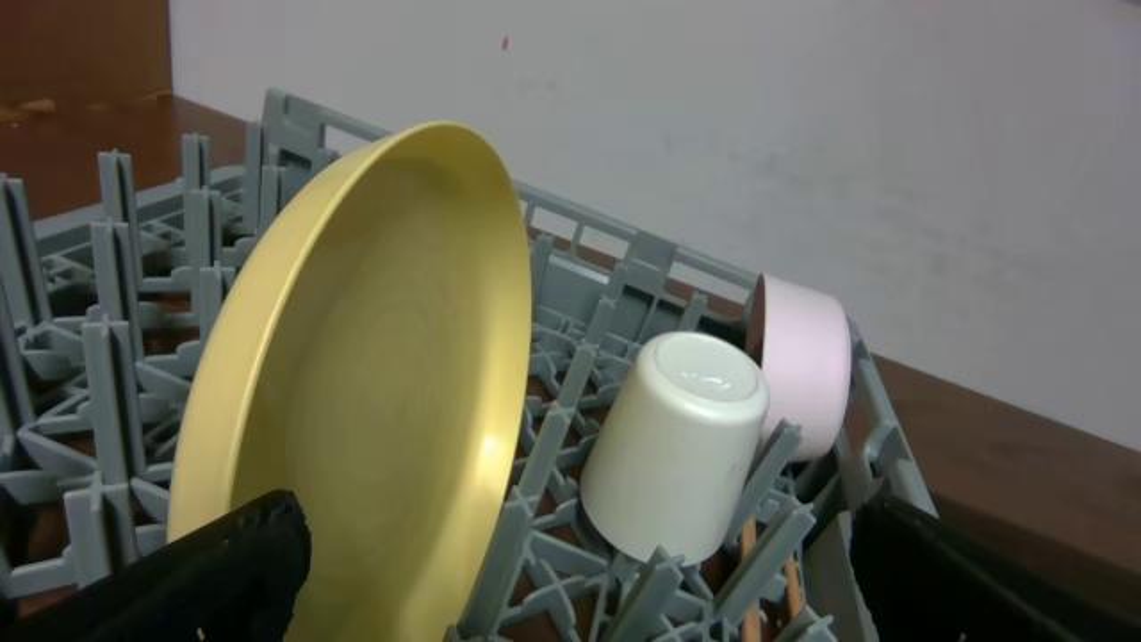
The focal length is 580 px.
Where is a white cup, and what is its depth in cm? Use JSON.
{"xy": [671, 457], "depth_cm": 22.9}
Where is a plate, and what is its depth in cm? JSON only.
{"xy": [353, 407], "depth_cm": 18.5}
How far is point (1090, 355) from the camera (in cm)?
57.5
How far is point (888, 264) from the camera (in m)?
0.569
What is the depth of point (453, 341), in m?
0.235
